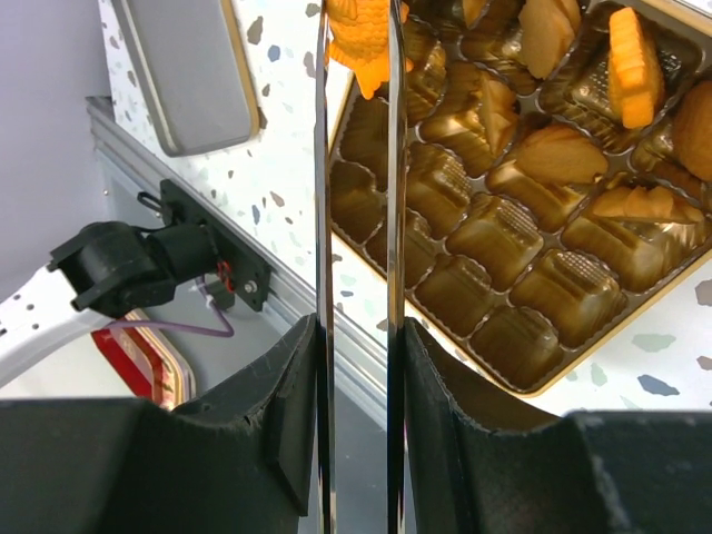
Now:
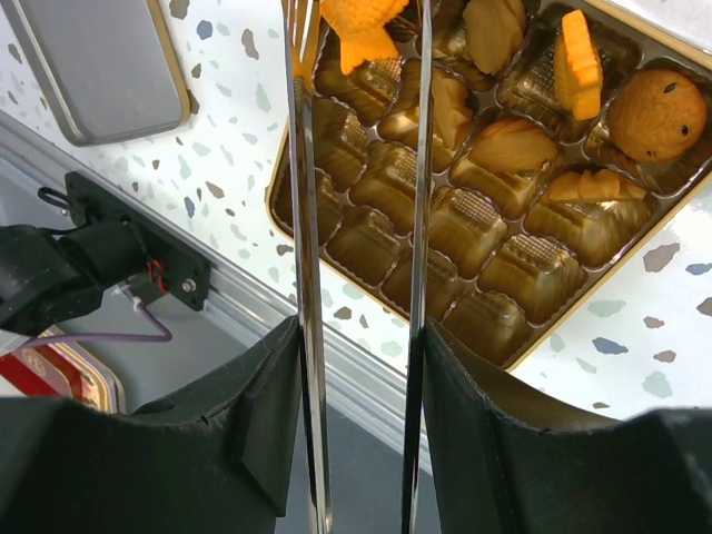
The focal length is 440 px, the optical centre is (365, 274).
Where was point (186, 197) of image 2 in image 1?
[253, 205]
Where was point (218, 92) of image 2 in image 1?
[283, 109]
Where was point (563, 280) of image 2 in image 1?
[607, 305]
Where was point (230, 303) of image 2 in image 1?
[286, 307]
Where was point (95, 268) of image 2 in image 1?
[171, 264]
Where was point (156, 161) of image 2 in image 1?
[230, 171]
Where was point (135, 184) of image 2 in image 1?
[213, 191]
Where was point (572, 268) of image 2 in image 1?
[617, 292]
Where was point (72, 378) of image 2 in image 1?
[155, 364]
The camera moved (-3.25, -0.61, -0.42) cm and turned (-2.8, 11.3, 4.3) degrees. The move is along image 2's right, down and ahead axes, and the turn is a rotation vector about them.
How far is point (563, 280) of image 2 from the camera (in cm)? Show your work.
In image 1: (607, 305)
Lens distortion: small
Without the rotation = (607, 305) rotated by (2.8, -11.3, -4.3) degrees = (504, 268)
Parallax in x = 504 - 563 = -59 px
Pixels from centre = 504 - 365 = 139 px
Depth = (focal length · move right - pixels from centre · move ahead) / parallax = (440 · (-3.25) - 139 · (-0.42)) / (-59) = (-1430 - (-58.38)) / (-59) = -1371.62 / (-59) = 23.2 cm
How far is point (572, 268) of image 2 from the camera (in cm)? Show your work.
In image 1: (617, 292)
Lens distortion: small
Without the rotation = (617, 292) rotated by (2.8, -11.3, -4.3) degrees = (512, 256)
Parallax in x = 512 - 572 = -60 px
Pixels from centre = 512 - 365 = 147 px
Depth = (focal length · move right - pixels from centre · move ahead) / parallax = (440 · (-3.25) - 147 · (-0.42)) / (-60) = (-1430 - (-61.74)) / (-60) = -1368.26 / (-60) = 22.8 cm
